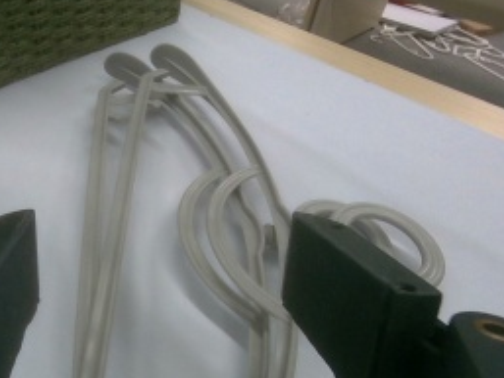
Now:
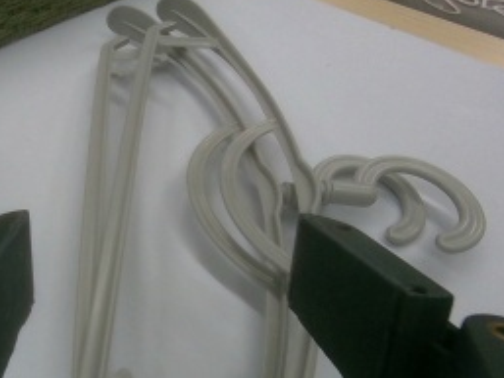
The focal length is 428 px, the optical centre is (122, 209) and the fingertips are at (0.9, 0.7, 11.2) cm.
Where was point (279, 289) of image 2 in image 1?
[261, 325]
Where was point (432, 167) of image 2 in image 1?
[400, 215]
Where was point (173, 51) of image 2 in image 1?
[166, 97]
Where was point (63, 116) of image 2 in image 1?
[62, 155]
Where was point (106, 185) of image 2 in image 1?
[102, 222]
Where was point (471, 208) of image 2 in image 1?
[433, 254]
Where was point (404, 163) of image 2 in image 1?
[376, 210]
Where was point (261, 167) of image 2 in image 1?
[246, 209]
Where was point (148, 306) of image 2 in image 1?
[139, 338]
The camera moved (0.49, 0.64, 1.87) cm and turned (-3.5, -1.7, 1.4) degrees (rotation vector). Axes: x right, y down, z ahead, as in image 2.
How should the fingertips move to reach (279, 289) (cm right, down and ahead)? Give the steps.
In image 1: (261, 325)
Lens distortion: small
Without the rotation = (261, 325) rotated by (3.5, 1.7, -1.4) degrees = (276, 295)
Disparity in y = 295 - 289 = 6 px, too small to triangulate
Estimated depth ≈ 20.2 cm
Right of the camera = (x - centre x) × depth / focal length = (279 - 122) × 20.2 / 428 = 7.4 cm
Down from the camera = (y - centre y) × depth / focal length = (289 - 209) × 20.2 / 428 = 3.8 cm
From the fingertips = (right, down, depth) - fingertips = (7.4, 3.8, 20.2) - (0.9, 0.7, 11.2) = (6.5, 3.1, 9.0) cm
If I closed now, would that point be between the fingertips? no
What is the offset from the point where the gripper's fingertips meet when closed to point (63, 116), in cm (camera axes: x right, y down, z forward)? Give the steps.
In image 1: (62, 155)
Lens distortion: small
Without the rotation = (62, 155) rotated by (3.5, 1.7, -1.4) degrees = (73, 130)
Disparity in y = 130 - 116 = 14 px
Pixels from centre = 130 - 209 = -79 px
Depth = (focal length × move down - pixels from centre × move ahead) / disparity = (428 × 0.64 - (-79) × 1.87) / 14 = (273.92 - (-147.73)) / 14 = 421.65 / 14 = 30.1 cm
Right of the camera = (x - centre x) × depth / focal length = (63 - 122) × 30.1 / 428 = -4.1 cm
Down from the camera = (y - centre y) × depth / focal length = (116 - 209) × 30.1 / 428 = -6.5 cm
From the fingertips = (right, down, depth) - fingertips = (-4.1, -6.5, 30.1) - (0.9, 0.7, 11.2) = (-5.0, -7.2, 18.9) cm
If I closed now, would that point be between the fingertips? no
